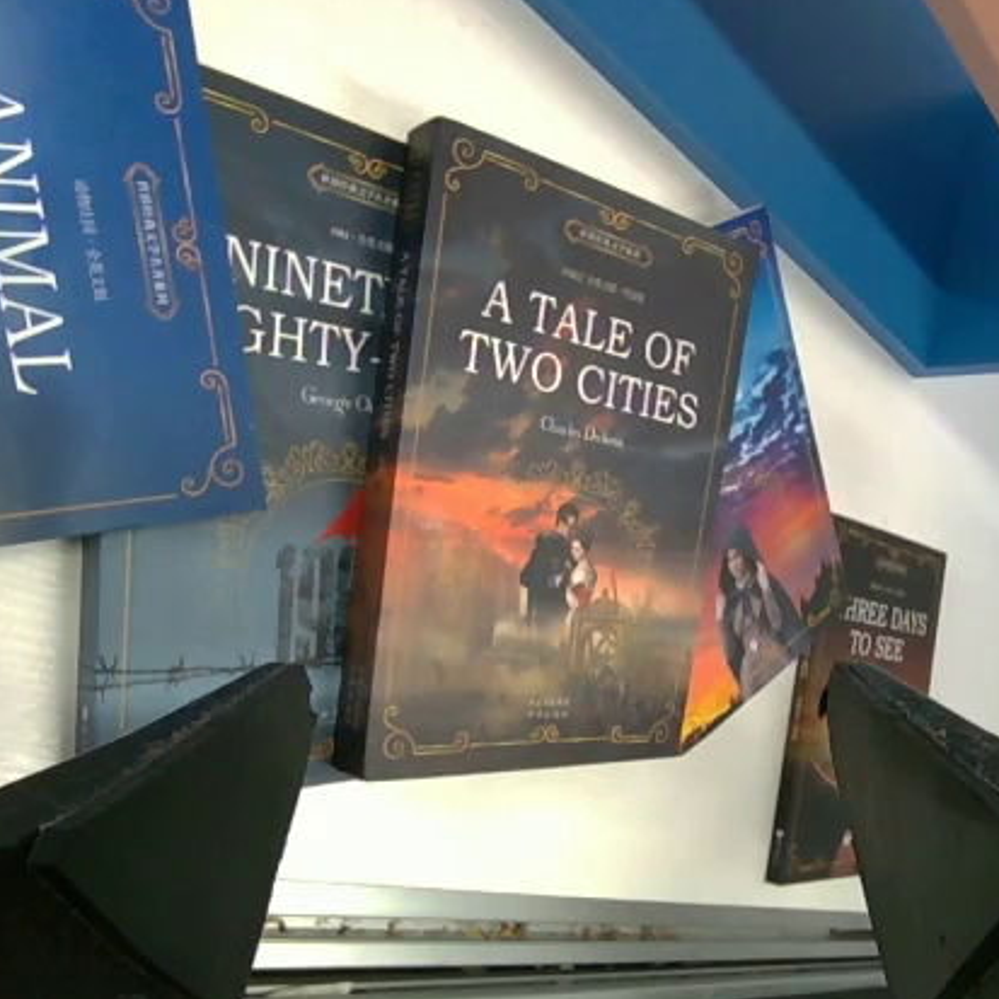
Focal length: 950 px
The object referred to as the book at [552, 422] is roughly 0.204 m long.
Comparing the book at [552, 422] with the cover at [192, 605], the nearer to the camera is the cover.
